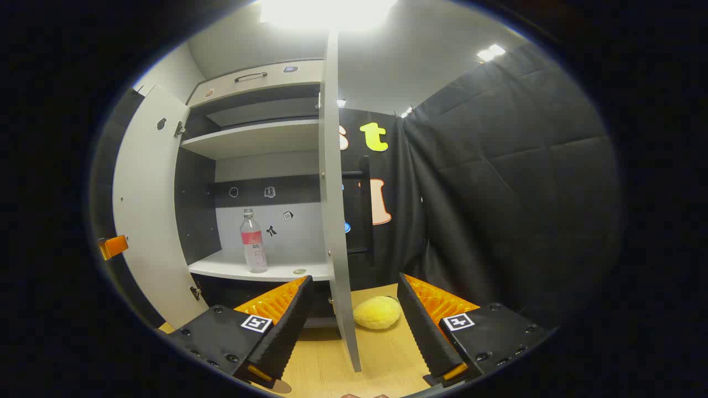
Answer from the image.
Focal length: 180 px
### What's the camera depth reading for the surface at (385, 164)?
1165 mm

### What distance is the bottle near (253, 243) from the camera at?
327 mm

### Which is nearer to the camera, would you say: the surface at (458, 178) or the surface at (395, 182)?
The surface at (458, 178)

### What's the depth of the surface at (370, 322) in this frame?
484 mm

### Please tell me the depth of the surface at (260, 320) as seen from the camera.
61 mm

